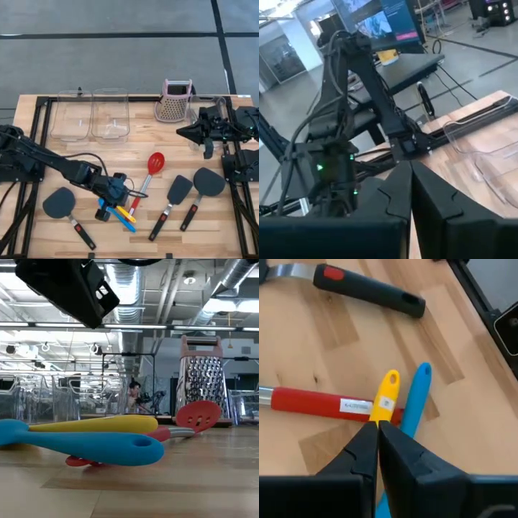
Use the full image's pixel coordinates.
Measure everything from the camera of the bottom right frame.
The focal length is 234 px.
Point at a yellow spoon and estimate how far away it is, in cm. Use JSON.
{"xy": [385, 398], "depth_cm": 19.3}
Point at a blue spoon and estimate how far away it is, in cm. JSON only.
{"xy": [413, 399], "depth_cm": 20.7}
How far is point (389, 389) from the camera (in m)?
0.196
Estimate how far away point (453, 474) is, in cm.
5.7
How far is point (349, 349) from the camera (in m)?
0.236
